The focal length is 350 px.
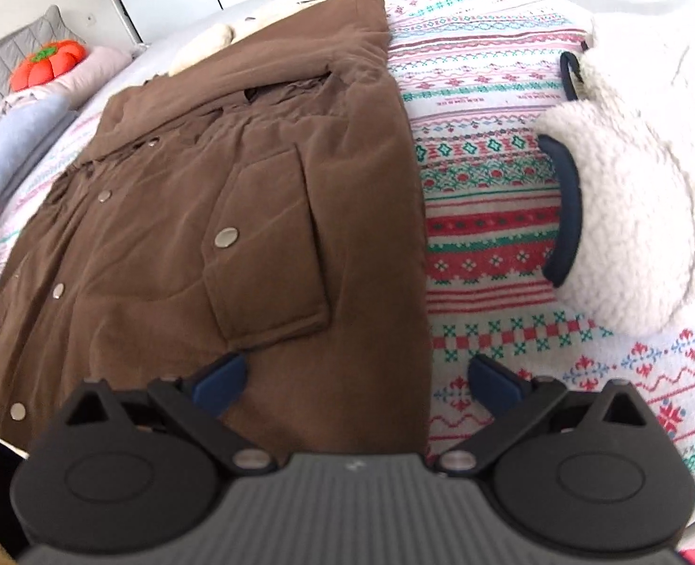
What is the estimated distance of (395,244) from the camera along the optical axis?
159mm

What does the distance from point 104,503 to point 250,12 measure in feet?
3.89

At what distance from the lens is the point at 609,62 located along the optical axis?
0.13 meters

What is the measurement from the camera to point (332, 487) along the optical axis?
0.166 ft

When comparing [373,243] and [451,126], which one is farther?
[451,126]

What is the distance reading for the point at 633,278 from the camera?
89 millimetres

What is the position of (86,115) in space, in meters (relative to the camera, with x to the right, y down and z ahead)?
(-0.816, -0.515, 0.768)

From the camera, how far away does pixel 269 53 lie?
1.108 ft

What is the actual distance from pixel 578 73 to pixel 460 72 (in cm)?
11.9

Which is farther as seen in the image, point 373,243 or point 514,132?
point 514,132

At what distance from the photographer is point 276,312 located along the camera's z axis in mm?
162

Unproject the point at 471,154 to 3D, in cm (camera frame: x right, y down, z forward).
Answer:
(8.2, -8.5, 21.1)

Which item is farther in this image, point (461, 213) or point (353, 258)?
point (461, 213)

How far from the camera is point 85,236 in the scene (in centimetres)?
24.9

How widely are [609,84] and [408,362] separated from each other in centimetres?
17.5

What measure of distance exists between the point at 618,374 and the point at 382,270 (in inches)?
4.67

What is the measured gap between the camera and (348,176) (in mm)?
184

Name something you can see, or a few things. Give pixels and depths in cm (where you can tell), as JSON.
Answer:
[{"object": "orange pumpkin cushion", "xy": [48, 64]}, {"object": "red-green patterned blanket", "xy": [486, 217], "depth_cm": 18.2}]
